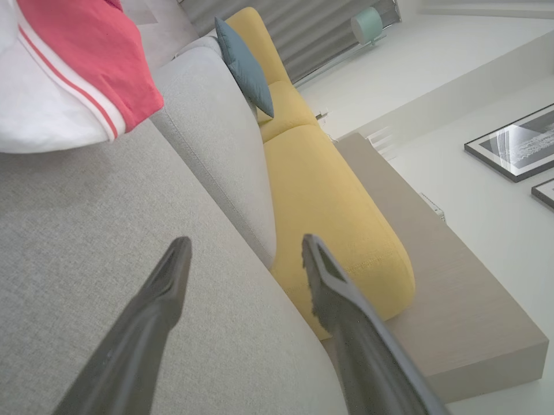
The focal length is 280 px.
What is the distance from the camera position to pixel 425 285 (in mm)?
960

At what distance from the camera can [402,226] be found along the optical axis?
118.3 centimetres

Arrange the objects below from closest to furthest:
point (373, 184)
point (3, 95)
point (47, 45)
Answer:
1. point (3, 95)
2. point (47, 45)
3. point (373, 184)

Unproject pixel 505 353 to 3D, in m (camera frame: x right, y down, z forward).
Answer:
(0.569, 0.364, 0.726)

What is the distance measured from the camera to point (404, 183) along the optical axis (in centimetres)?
137.7

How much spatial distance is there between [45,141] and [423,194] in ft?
5.899

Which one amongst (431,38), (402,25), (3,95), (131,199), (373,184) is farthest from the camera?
(402,25)

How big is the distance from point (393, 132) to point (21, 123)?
7.133 ft

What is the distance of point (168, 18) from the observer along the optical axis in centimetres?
230.6

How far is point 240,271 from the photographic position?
1.370ft

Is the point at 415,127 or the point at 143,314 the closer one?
the point at 143,314

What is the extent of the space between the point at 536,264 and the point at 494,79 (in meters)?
1.359

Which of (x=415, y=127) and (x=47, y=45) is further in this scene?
(x=415, y=127)

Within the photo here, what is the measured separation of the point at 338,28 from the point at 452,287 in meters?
3.431

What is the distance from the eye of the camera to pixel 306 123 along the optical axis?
5.717 ft

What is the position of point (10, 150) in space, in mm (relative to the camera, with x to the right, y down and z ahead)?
(-141, -31, 133)

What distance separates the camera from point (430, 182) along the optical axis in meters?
1.726

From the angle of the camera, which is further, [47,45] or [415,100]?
[415,100]

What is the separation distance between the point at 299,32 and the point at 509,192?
2905 millimetres

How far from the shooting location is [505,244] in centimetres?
125.4

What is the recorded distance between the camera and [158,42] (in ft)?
5.827

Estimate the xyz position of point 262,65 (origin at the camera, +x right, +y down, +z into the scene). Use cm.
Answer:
(-13.6, -132.4, 268.2)

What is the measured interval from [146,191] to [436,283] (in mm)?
963
